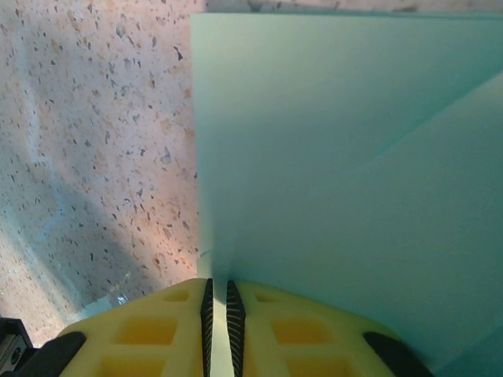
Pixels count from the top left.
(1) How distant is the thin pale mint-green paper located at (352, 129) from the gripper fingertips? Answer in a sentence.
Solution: The Euclidean distance from the gripper fingertips to the thin pale mint-green paper is 5.7 cm.
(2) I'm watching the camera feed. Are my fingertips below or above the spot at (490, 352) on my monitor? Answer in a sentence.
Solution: The fingertips appear above the spot at (490, 352) in the picture.
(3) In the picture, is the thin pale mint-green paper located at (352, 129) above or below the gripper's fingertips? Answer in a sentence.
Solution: The thin pale mint-green paper located at (352, 129) appears above the gripper's fingertips in the picture.
